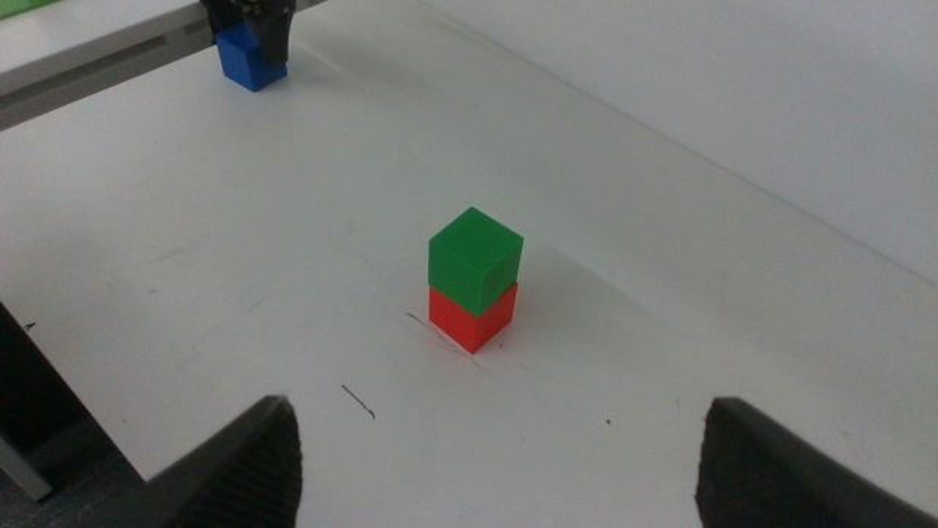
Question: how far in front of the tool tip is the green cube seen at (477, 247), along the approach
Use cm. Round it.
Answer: About 35 cm along the axis.

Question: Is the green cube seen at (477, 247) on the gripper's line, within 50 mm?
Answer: Nope

